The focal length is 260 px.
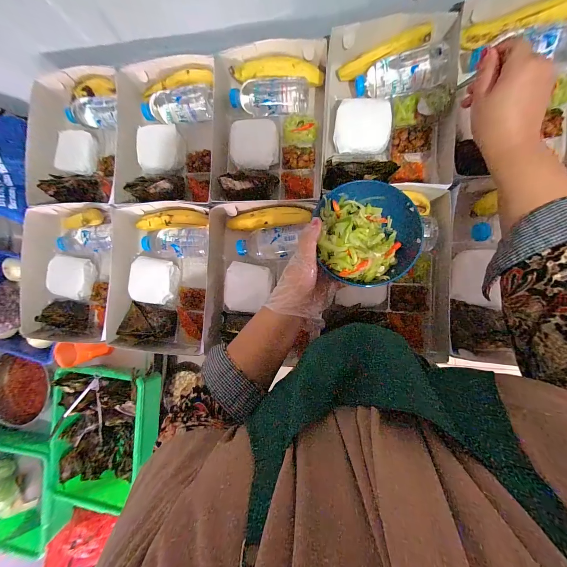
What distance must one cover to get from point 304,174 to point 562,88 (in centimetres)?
43.1

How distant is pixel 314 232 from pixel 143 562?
0.994 ft

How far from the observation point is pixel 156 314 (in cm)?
51.3

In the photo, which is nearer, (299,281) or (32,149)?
(299,281)

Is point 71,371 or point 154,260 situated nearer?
point 154,260

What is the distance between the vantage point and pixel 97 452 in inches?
30.43

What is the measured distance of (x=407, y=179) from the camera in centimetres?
46.2

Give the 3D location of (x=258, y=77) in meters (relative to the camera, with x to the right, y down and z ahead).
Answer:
(-0.046, -0.383, 0.479)

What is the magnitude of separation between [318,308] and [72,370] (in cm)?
82.9

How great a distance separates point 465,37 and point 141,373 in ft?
3.35

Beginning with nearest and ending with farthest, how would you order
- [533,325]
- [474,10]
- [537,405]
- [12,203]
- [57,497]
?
[537,405], [533,325], [474,10], [12,203], [57,497]

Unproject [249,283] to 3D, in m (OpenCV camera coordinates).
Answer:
(-0.065, 0.001, 0.488)

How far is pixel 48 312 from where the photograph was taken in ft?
1.80

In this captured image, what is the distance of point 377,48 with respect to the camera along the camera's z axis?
0.45 m

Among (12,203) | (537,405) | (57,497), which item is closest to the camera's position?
(537,405)

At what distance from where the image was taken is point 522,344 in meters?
0.29

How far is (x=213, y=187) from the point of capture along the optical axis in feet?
1.56

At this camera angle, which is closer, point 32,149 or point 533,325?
point 533,325

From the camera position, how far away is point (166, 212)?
1.668 ft

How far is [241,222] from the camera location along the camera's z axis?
498 millimetres

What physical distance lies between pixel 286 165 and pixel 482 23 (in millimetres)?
386

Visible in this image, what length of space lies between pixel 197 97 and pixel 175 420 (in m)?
0.59

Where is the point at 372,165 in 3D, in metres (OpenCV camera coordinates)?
(0.150, -0.200, 0.435)
